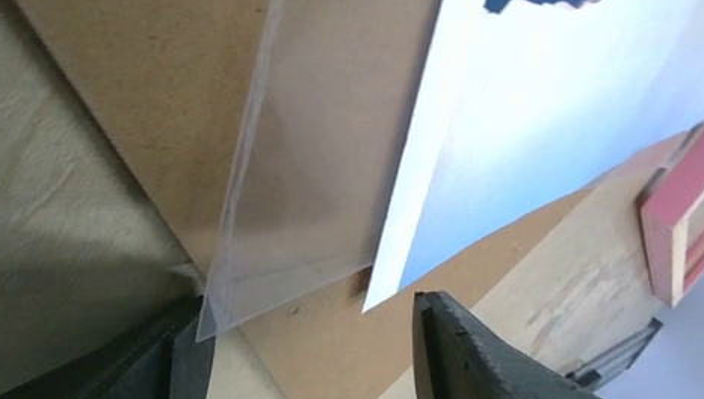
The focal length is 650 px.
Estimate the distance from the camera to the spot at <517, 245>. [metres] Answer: 0.267 meters
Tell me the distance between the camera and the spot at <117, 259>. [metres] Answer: 0.123 meters
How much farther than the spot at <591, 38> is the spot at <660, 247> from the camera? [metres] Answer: 0.220 meters
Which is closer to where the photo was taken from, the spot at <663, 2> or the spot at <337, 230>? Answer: the spot at <337, 230>
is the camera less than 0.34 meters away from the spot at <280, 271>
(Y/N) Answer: Y
